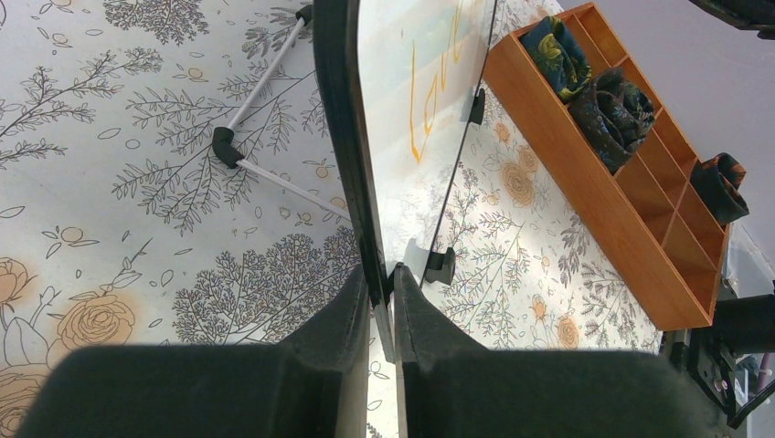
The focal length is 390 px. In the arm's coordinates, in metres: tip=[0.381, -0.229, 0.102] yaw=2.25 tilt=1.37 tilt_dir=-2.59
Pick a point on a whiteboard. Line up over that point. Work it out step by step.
Whiteboard: pixel (423, 38)
Going straight down, the gripper lands at: (301, 320)
Gap right in the image ≈ -0.023 m (as if seen from straight overhead; perspective puts the point's pixel right of the landing spot)
Gap up in the image ≈ 0.047 m
Image right, in the arm's axes = (cos(yaw), sin(yaw)) = (cos(2.25), sin(2.25)) = (-0.628, 0.778)
Image up, in the arm's axes = (-sin(yaw), cos(yaw)) = (-0.778, -0.628)
Move = gap right × image right + gap up × image up = -0.023 × (-0.628, 0.778) + 0.047 × (-0.778, -0.628) = (-0.022, -0.047) m
New position = tip + move = (0.381, -0.229) + (-0.022, -0.047) = (0.359, -0.276) m
Length of the move = √((-0.022)² + (-0.047)²) = 0.052 m
Lined up to begin with (within 0.02 m)? 0.052 ≥ 0.02, so no
